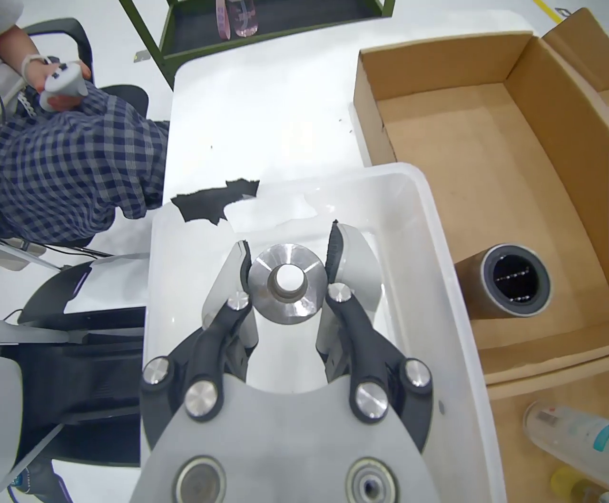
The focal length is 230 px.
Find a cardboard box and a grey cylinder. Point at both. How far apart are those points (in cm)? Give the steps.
Cardboard box: at (506, 131), depth ≈ 25.3 cm
Grey cylinder: at (504, 280), depth ≈ 16.3 cm
Difference across the image ≈ 18.6 cm
Depth difference = 25.3 - 16.3 = 9.0 cm
Distance = √(difference across the image² + depth difference²) = √(18.6² + 9.0²) = 20.7 cm
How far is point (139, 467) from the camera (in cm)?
41.0
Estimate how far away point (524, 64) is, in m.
0.240
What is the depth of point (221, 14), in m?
0.606
